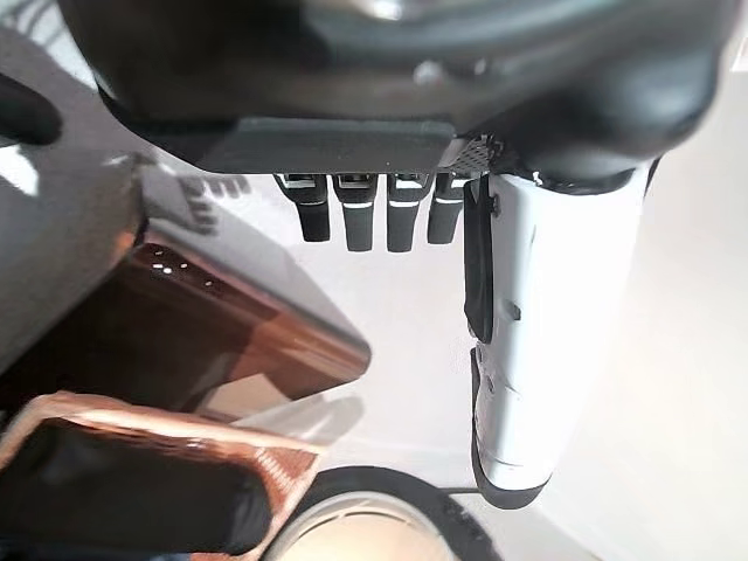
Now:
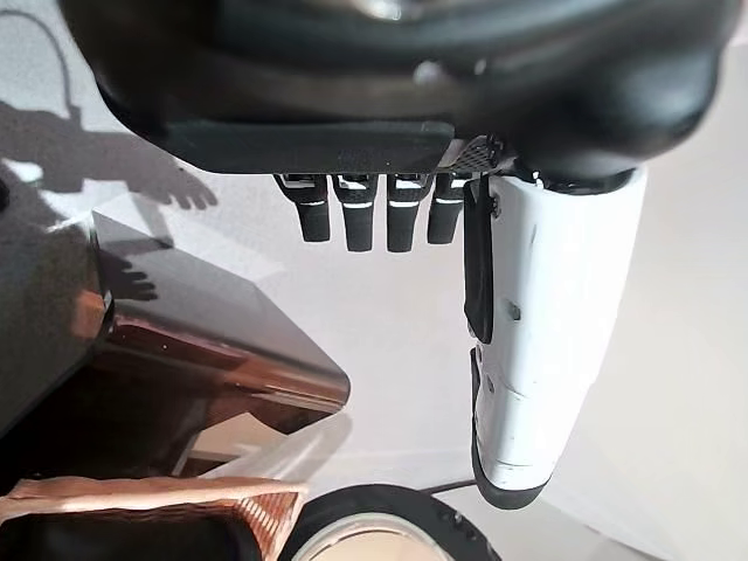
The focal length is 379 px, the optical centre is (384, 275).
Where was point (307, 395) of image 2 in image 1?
[330, 358]
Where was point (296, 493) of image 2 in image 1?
[314, 455]
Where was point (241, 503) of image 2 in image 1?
[259, 455]
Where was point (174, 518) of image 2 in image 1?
[196, 459]
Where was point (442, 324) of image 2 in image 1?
[463, 320]
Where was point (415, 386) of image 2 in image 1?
[430, 380]
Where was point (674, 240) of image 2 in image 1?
[717, 260]
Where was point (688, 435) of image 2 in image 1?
[710, 465]
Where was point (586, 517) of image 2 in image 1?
[590, 537]
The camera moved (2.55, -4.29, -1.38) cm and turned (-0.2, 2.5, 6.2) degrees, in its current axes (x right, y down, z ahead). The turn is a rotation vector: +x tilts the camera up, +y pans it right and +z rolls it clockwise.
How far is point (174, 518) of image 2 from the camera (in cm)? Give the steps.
In image 1: (196, 459)
Lens distortion: small
Without the rotation = (196, 459) rotated by (0.2, -2.5, -6.2) degrees = (197, 482)
Parallax in y = 482 - 518 = -36 px
Pixels from centre = 482 - 275 = 207 px
Depth = (focal length × move down - pixels from centre × move ahead) / parallax = (379 × (-4.29) - 207 × (-1.38)) / (-36) = (-1625.91 - (-285.66)) / (-36) = -1340.25 / (-36) = 37.2 cm
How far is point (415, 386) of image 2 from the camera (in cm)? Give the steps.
In image 1: (430, 380)
Lens distortion: small
Without the rotation = (430, 380) rotated by (0.2, -2.5, -6.2) degrees = (424, 373)
Parallax in y = 373 - 386 = -13 px
Pixels from centre = 373 - 275 = 98 px
Depth = (focal length × move down - pixels from centre × move ahead) / parallax = (379 × (-4.29) - 98 × (-1.38)) / (-13) = (-1625.91 - (-135.24)) / (-13) = -1490.67 / (-13) = 114.7 cm
